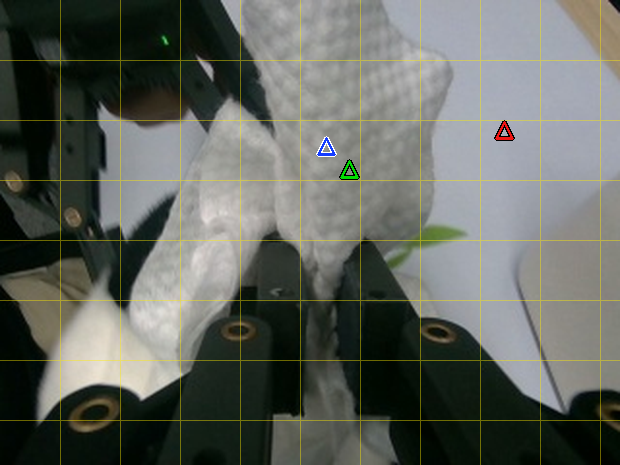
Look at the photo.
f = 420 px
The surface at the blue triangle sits three inches from the camera.
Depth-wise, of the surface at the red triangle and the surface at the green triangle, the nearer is the surface at the green triangle.
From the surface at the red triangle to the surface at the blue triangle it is fifteen inches.
